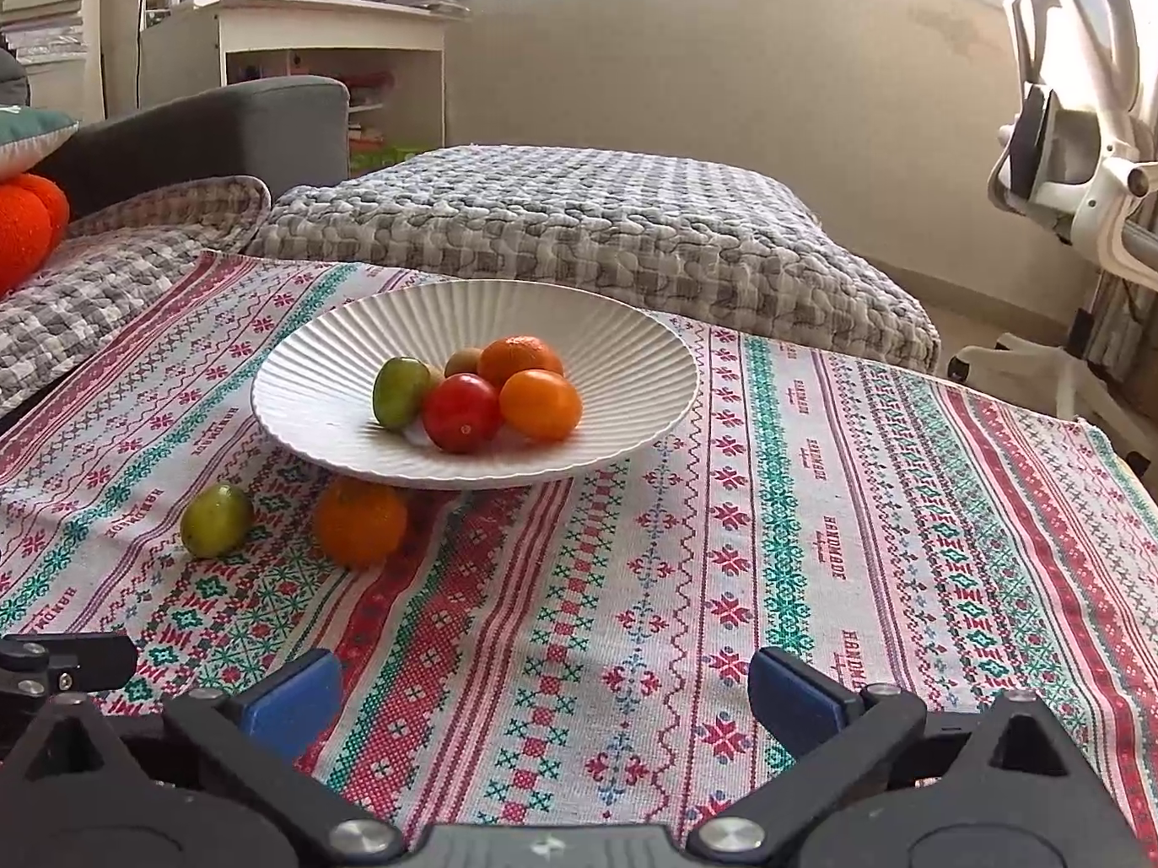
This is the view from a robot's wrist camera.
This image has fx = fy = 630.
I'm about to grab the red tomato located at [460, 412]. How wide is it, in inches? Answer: 1.3 inches
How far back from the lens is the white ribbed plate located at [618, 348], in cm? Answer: 33.0 centimetres
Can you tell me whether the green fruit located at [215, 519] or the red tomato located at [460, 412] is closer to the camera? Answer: the green fruit
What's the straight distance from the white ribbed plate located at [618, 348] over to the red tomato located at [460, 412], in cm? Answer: 10.6 centimetres
